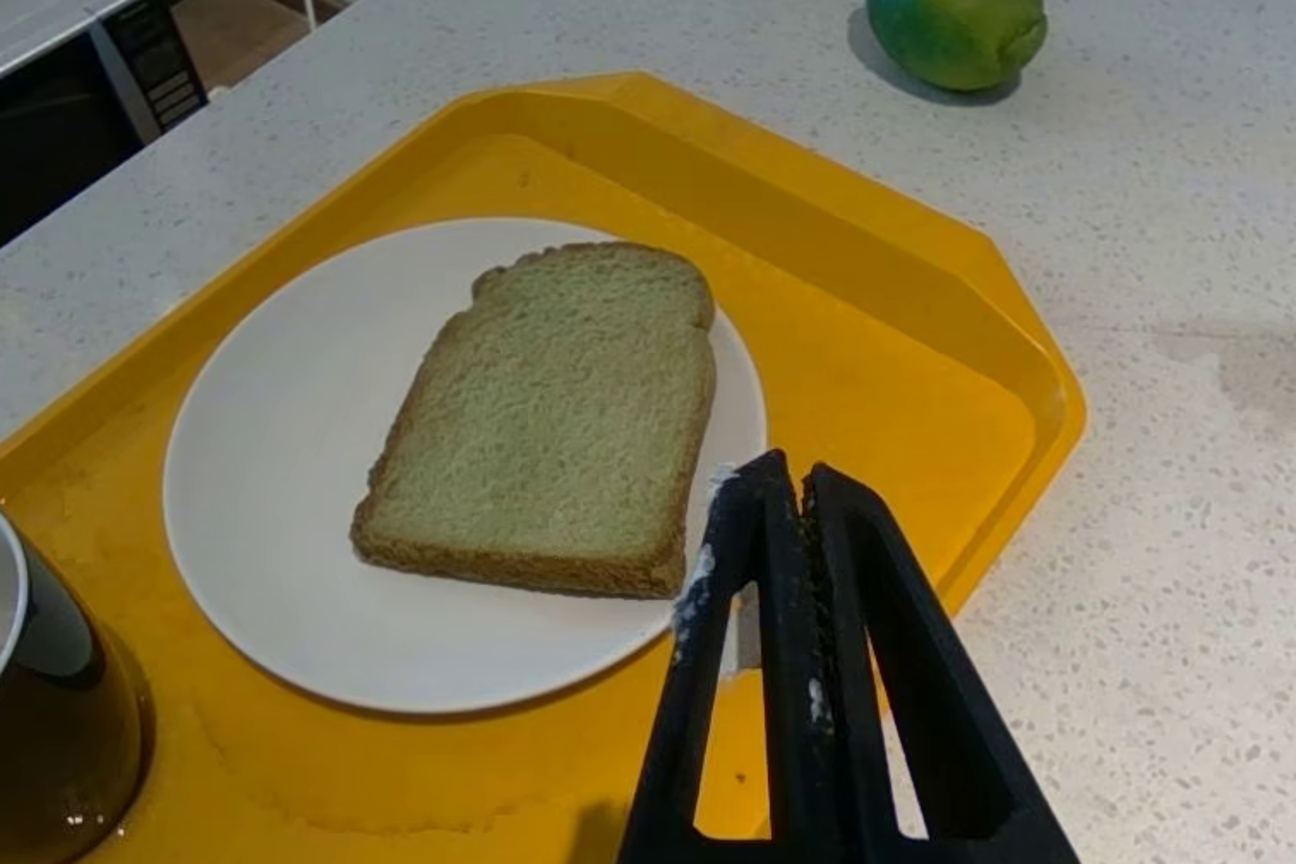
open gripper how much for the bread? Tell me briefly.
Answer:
Something like 10.0 cm.
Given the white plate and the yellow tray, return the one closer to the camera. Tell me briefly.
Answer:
I'd say the white plate.
